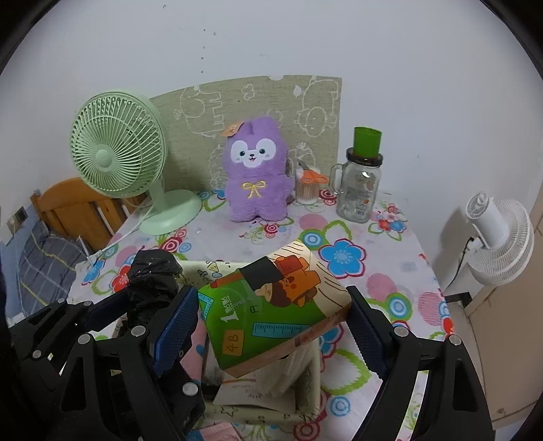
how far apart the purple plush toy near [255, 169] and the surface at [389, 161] roughly 13.5 inches
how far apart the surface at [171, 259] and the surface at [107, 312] roughly 2.6 inches
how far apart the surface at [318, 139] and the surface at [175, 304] roughly 18.0 inches
